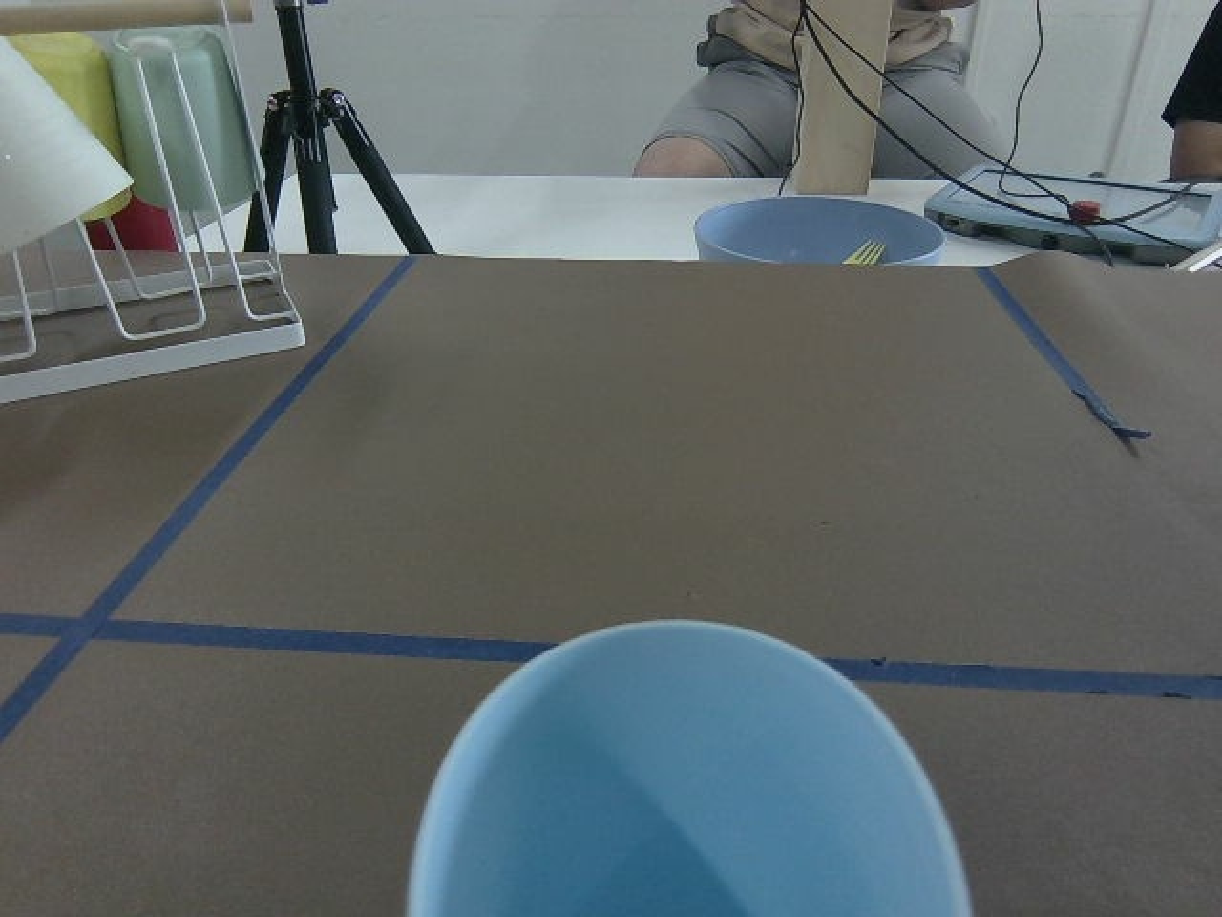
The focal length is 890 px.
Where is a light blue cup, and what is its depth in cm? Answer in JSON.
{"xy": [663, 765], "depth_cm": 17.5}
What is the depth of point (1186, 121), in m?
1.47
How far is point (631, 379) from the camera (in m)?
0.47
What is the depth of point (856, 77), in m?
1.09
